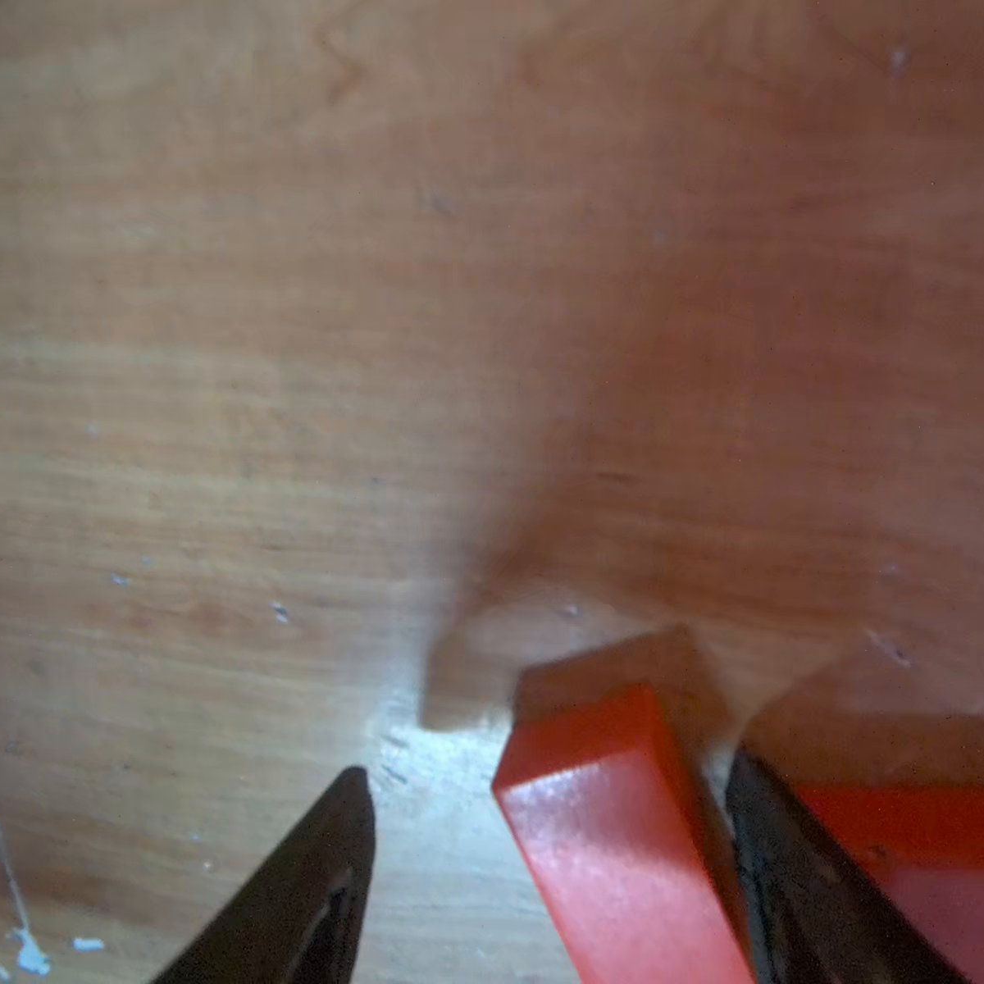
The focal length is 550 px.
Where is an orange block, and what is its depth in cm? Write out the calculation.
Pixel: (594, 790)
Edges: (539, 887), (701, 832)
Span in pixels = √((701 - 539)² + (887 - 832)²) = 171 px
True span ≈ 2.8 cm
Distance from the camera = focal length × true span / span in pixels = 550 × 2.8 / 171 = 9.0 cm
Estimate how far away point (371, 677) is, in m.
0.113
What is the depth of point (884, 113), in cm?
7.8
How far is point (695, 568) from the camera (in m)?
0.095
